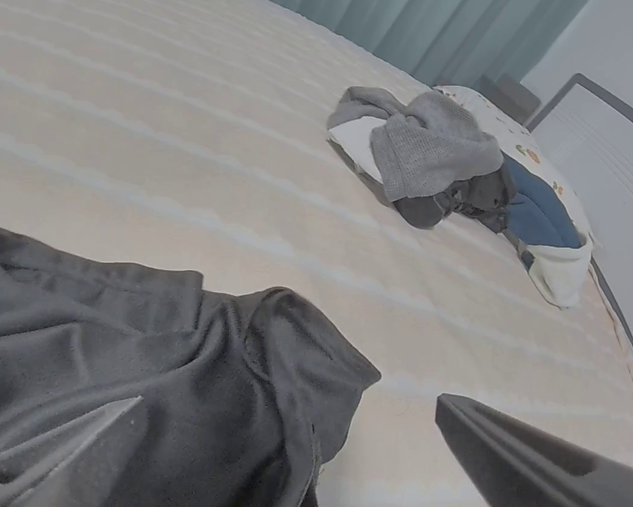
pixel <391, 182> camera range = 32.3 cm
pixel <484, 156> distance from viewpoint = 34.8 cm
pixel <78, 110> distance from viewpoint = 20.9 cm
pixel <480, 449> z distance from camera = 6.8 cm
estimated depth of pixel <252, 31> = 54.6 cm
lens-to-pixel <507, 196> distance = 44.1 cm
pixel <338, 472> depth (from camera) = 15.6 cm
